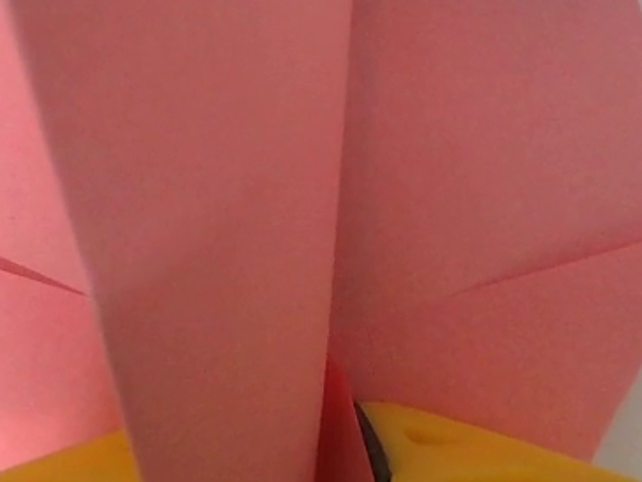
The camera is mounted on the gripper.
Image-frame vertical shift to point the gripper at the paper located at column 62, row 264:
Up.
